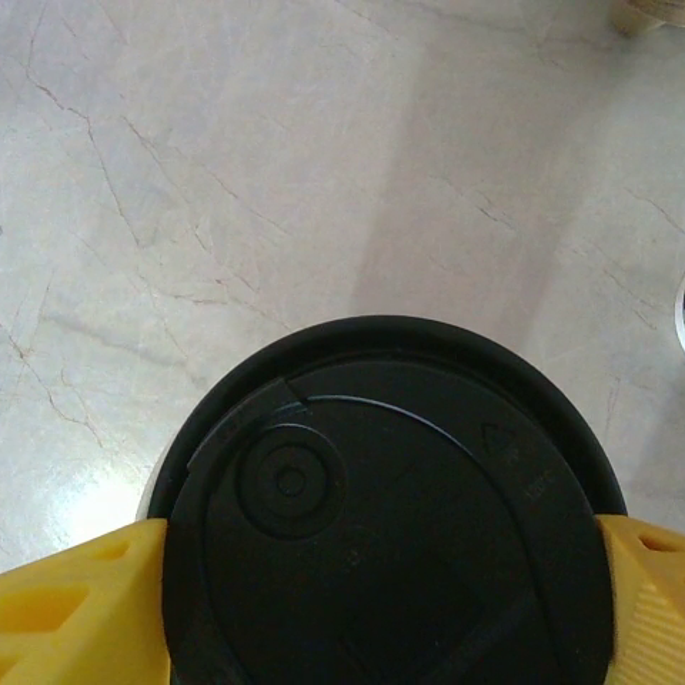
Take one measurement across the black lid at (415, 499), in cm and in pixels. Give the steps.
True size ≈ 8.0 cm
Endpoints: (151, 501), (620, 499)
Size in pixels = √((620 - 151)² + (501 - 499)²) = 469 px
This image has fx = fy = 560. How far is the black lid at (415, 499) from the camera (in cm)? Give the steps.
Distance from the camera = focal length × true size / size in pixels = 560 × 8.0 / 469 = 9.6 cm
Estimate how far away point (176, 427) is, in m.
0.225
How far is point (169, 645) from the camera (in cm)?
8.4
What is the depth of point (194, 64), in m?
0.234
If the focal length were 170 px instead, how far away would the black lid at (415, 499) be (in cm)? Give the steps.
Distance from the camera = focal length × true size / size in pixels = 170 × 8.0 / 469 = 2.9 cm
